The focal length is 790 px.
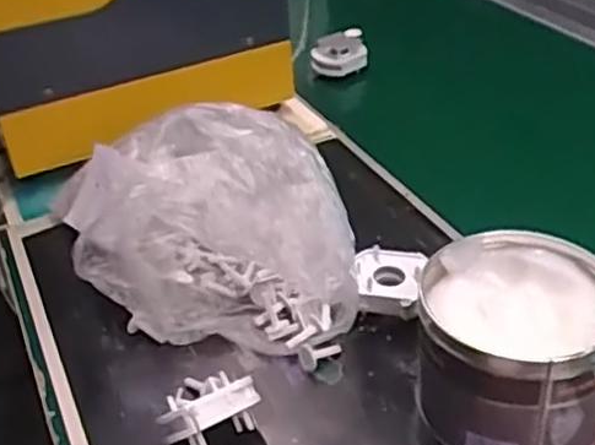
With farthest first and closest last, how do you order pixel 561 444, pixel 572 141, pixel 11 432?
1. pixel 11 432
2. pixel 572 141
3. pixel 561 444

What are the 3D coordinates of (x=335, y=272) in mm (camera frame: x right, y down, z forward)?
(27, 36, 565)

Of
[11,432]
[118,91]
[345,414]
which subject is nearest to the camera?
[345,414]

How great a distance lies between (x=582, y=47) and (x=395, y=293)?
0.643 meters

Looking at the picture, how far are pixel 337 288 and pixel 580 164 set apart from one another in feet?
2.450

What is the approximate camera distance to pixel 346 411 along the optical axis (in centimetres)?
58.8

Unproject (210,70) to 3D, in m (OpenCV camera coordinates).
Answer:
(-0.095, -0.167, 0.859)

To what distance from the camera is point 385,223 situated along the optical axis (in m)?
0.718

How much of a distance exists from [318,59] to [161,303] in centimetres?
49.2

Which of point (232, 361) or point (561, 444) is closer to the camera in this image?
point (561, 444)

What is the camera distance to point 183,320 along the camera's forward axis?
639 mm

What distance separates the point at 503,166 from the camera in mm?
1204

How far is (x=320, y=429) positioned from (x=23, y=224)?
38.9 centimetres

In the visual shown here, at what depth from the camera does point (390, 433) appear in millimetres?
559

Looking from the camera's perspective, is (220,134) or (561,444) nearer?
(561,444)

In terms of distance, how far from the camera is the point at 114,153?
2.251 feet

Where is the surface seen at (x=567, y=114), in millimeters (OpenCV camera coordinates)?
(393, -157, 1158)

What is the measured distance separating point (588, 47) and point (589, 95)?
0.078m

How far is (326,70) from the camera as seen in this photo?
1.027 metres

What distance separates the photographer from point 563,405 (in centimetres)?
49.0

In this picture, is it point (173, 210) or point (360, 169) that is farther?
point (360, 169)

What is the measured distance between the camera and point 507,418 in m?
0.499

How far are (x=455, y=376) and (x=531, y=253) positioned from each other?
0.123m
